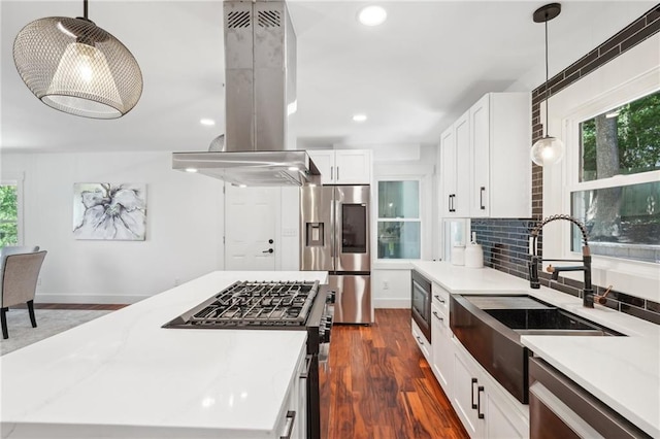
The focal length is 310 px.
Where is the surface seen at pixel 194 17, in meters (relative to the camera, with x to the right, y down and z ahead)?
(-0.74, -1.10, 1.71)

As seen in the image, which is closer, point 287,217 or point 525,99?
point 525,99

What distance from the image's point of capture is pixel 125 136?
4.23 m

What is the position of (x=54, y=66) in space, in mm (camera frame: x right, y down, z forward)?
(-886, -492, 1007)

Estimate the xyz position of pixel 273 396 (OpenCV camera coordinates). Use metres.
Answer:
(-0.14, 0.44, 0.77)

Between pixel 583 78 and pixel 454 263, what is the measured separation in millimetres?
1849

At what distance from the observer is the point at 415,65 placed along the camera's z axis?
7.41ft

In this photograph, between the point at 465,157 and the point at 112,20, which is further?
the point at 465,157

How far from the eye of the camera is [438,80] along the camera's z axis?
2.51 metres

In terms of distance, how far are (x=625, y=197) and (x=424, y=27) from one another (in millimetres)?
1421

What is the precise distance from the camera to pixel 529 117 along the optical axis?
7.57 ft

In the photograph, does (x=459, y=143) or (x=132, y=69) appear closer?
(x=132, y=69)

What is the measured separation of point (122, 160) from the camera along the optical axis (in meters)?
5.19

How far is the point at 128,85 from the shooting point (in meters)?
1.16

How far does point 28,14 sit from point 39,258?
3.48m

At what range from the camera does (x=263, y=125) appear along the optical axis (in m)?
1.66

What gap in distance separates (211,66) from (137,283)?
14.2 ft

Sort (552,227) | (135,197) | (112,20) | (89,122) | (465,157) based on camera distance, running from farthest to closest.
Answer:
(135,197) → (89,122) → (465,157) → (552,227) → (112,20)

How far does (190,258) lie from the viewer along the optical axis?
203 inches

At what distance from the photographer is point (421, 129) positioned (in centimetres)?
385

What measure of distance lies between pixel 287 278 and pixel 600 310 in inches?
72.4

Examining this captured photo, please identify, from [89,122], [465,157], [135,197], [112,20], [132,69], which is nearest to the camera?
[132,69]

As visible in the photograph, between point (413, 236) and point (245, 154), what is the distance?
3818 millimetres
